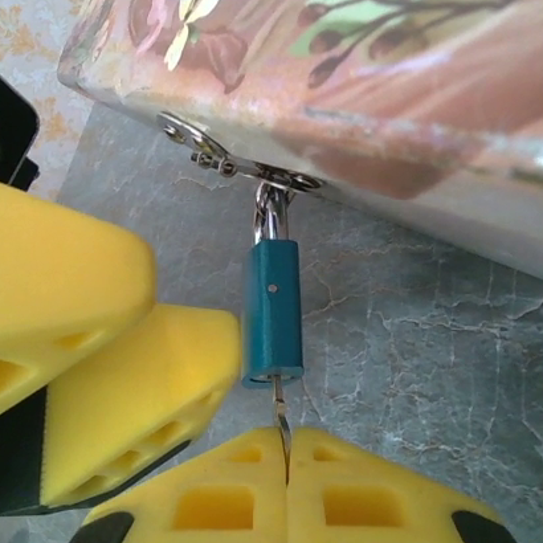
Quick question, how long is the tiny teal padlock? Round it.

4 centimetres.

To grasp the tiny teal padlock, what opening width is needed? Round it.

1 centimetre.

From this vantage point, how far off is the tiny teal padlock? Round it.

9 centimetres.

